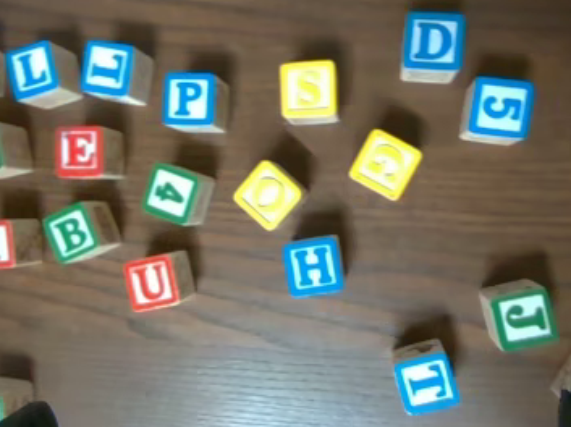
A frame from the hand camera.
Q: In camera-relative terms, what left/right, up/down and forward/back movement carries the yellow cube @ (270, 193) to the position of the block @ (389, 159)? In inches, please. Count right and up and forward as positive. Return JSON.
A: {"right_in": 2.6, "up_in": 0.7, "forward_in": -0.5}
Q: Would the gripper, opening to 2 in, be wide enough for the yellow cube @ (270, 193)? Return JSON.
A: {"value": true}
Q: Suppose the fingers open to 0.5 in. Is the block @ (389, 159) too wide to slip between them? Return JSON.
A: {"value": true}
